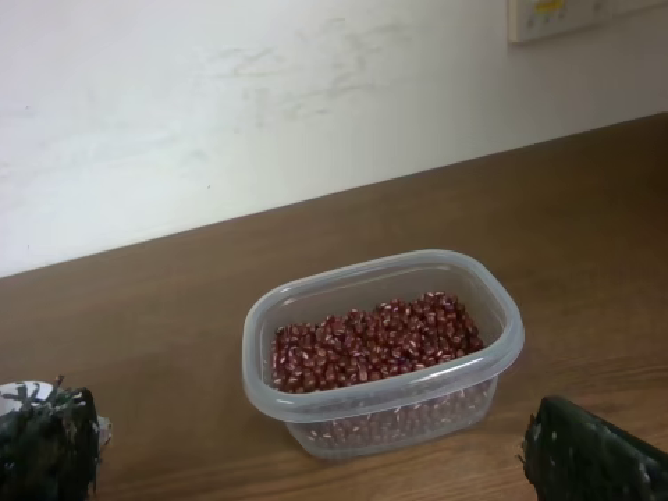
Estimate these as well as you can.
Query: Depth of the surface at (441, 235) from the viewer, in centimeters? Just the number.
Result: 48.3
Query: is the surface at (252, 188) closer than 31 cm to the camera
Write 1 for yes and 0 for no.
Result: 0
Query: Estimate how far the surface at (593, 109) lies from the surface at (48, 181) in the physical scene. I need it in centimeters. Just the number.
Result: 74.3
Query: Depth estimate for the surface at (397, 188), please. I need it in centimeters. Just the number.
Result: 60.6
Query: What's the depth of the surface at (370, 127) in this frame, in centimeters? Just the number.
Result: 60.1
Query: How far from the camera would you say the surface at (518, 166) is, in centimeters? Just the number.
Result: 59.3
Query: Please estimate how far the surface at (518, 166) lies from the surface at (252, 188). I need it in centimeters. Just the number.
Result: 35.2
